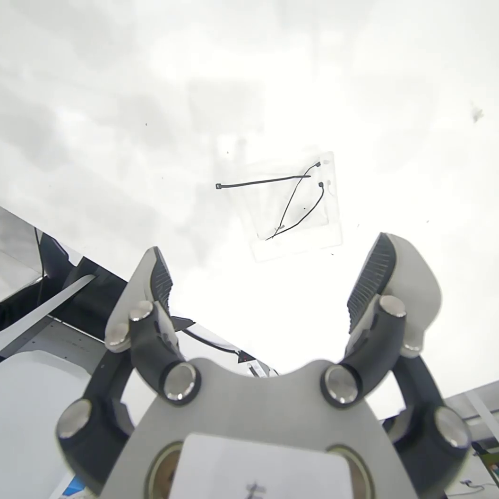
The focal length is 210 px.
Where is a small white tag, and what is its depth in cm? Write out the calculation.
Pixel: (216, 467)
Opposite edges: (177, 466), (348, 466)
Size in the image = 348 − 177 = 171 px
Real size ≈ 3.8 cm
Depth = focal length × real size / size in the image = 210 × 3.8 / 171 = 4.7 cm
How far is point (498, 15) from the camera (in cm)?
15.7
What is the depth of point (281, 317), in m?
0.324
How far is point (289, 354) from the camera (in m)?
0.368
